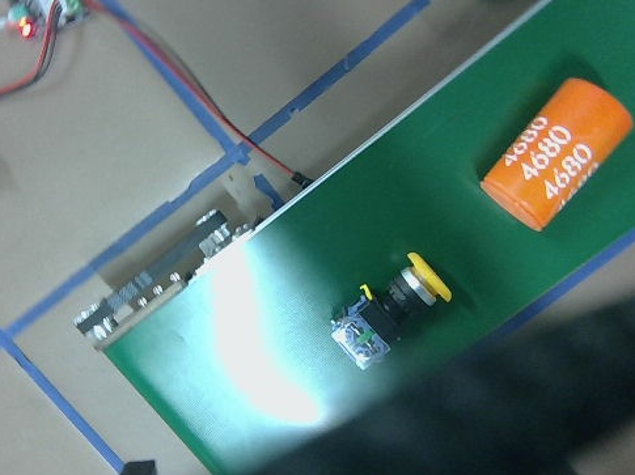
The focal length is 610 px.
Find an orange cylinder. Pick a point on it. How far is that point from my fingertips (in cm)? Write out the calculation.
Where the fingertips would meet: at (337, 471), depth ≈ 16.0 cm
Orange cylinder: at (581, 123), depth ≈ 34.7 cm
Forward = object depth − fingertip depth = 34.7 − 16.0 = 18.7 cm
Right of the fingertips ≈ 15.4 cm
Down from the fingertips ≈ -13.2 cm
Total distance = √(forward² + right² + down²) = √(18.7² + 15.4² + (-13.2)²) = 27.6 cm
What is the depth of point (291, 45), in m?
0.437
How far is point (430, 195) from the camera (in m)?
0.388
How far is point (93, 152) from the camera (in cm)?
45.3
